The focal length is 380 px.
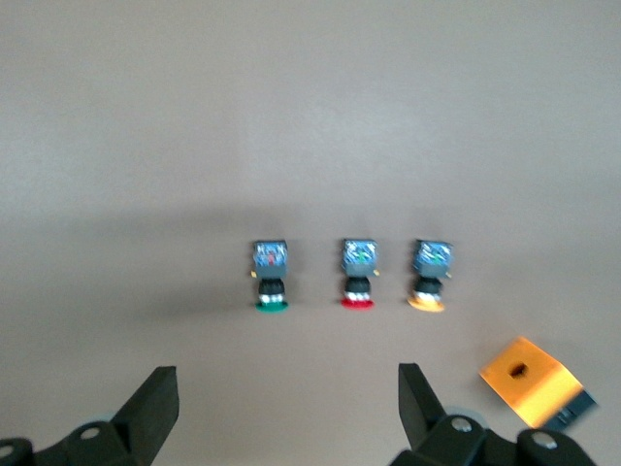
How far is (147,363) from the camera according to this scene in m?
0.44

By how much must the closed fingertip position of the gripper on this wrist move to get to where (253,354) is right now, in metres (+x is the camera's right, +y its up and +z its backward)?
(-0.060, -0.083, -0.282)

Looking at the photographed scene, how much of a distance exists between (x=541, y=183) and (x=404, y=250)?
0.18 m

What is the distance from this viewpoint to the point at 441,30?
396 millimetres

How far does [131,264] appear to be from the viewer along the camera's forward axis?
42.0 centimetres

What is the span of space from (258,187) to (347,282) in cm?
14.4

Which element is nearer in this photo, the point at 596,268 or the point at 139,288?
the point at 139,288

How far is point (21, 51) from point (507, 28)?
1.658 feet

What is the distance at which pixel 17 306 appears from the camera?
0.42 meters

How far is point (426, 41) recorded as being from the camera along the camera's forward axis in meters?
0.40

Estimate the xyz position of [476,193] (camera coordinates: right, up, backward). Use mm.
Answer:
(188, 47, -429)

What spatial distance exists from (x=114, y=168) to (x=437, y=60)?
0.36 metres

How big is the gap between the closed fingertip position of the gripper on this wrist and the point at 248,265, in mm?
273

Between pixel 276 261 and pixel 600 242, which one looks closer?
pixel 276 261

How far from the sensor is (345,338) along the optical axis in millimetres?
450

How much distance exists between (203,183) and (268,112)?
0.10 meters

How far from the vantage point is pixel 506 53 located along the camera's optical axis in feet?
1.33

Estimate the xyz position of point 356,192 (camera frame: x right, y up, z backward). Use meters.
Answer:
(0.049, 0.047, -0.420)

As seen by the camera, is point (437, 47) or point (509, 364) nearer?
point (437, 47)

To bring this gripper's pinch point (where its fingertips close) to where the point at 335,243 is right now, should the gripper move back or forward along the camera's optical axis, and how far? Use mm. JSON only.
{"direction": "forward", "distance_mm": 265}

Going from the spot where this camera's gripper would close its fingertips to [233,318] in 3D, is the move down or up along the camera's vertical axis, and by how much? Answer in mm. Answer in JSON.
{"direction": "down", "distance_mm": 39}

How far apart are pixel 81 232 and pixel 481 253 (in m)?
0.46

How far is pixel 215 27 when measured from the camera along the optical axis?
0.38m

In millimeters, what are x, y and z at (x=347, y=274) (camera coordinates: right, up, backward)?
(38, -43, -408)

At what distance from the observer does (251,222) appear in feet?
1.38
